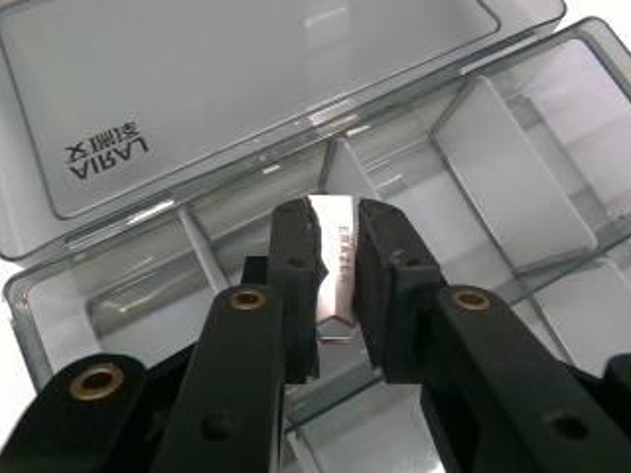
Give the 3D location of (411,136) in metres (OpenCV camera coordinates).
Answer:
(0.037, -0.039, 0.168)

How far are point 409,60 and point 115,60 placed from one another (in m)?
0.12

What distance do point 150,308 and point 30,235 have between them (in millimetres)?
43

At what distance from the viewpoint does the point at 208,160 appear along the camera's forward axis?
154 millimetres

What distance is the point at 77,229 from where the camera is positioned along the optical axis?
11.7 cm

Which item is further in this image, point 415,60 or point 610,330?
point 415,60

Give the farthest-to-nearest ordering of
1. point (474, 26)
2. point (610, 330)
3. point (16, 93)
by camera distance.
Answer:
point (474, 26) → point (16, 93) → point (610, 330)

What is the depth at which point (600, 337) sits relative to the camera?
13.3cm

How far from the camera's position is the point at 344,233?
103mm

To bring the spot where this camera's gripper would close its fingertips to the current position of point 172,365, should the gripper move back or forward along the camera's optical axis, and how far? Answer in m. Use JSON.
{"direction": "back", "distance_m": 0.044}

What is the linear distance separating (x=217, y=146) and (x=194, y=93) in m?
0.03

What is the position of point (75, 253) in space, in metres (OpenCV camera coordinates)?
(-0.063, 0.004, 0.111)

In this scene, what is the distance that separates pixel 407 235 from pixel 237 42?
12.7 cm

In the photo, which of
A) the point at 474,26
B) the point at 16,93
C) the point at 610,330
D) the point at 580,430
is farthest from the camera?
the point at 474,26

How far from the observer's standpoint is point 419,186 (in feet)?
0.54

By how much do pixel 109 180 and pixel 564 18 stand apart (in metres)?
0.20

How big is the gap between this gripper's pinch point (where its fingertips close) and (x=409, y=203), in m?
0.06

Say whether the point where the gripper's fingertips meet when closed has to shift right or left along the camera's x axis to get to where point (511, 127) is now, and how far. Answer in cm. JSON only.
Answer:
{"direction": "right", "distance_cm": 5.0}

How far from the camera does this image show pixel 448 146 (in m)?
0.16

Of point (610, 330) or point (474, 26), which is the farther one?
point (474, 26)

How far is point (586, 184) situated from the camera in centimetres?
16.9

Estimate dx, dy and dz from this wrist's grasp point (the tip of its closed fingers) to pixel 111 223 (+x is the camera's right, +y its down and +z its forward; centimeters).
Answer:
(-6.3, -0.6, 0.4)

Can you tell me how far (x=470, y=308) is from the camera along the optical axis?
7.1 centimetres

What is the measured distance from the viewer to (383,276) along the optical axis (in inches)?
3.17

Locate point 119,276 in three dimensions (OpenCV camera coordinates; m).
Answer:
(-0.069, 0.014, 0.147)

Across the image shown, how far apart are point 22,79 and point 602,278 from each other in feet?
0.69

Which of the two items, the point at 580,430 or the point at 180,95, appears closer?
the point at 580,430
